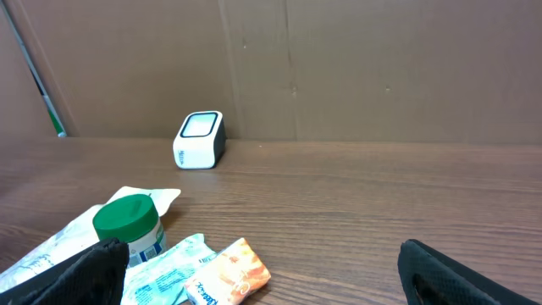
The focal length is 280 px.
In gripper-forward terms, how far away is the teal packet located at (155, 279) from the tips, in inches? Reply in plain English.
Depth-wise, along the approach, the teal packet located at (155, 279) lies in front of the fingers by 5.2 in.
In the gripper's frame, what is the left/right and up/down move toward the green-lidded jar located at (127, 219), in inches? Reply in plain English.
To line the gripper up with the green-lidded jar located at (127, 219) in its own frame, it should move 6.1 in to the left and 4.8 in down.
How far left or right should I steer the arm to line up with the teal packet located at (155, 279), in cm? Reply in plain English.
The lateral move that lines the hand up with the teal packet located at (155, 279) is 11.9 cm to the left.
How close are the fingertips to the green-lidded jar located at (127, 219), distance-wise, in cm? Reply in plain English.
The green-lidded jar located at (127, 219) sits 25.9 cm from the gripper's fingertips.
